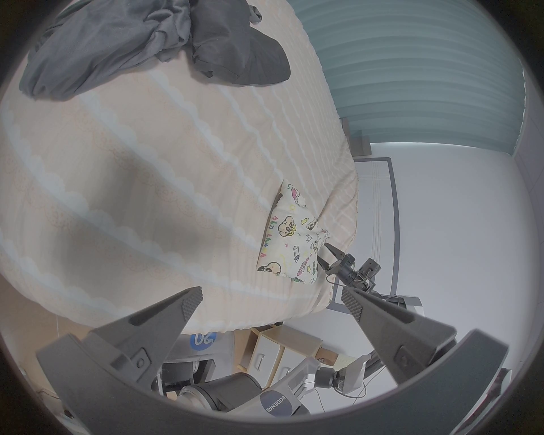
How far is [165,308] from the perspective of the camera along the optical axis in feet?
0.175

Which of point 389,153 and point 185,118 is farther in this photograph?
point 389,153

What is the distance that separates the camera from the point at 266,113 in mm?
261

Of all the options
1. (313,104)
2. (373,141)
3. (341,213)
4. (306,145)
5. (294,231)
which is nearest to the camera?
(294,231)

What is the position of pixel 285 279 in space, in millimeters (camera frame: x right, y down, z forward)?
(34, 155, 351)

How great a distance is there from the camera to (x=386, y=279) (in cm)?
82.7

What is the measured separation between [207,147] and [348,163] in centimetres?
102.4

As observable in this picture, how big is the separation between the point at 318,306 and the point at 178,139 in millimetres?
837

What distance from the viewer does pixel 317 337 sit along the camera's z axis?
87.7 cm

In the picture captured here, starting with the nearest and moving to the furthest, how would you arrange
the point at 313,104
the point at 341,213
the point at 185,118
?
the point at 185,118 → the point at 313,104 → the point at 341,213

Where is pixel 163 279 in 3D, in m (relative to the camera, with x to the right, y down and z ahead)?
(-0.118, 0.068, 0.131)

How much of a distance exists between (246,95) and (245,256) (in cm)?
28.3

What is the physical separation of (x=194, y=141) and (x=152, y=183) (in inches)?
2.85

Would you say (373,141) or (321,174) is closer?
(321,174)

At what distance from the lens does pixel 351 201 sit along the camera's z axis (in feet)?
2.778

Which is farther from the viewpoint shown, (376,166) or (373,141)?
(373,141)

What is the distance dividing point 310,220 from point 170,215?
0.285m

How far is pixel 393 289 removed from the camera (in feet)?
2.530

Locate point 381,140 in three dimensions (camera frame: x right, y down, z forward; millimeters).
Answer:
(1285, -908, 1347)

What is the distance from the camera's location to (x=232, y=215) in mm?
212

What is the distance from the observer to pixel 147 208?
0.118 metres

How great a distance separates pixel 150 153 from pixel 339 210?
82.5 cm

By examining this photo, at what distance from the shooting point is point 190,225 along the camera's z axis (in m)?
0.158
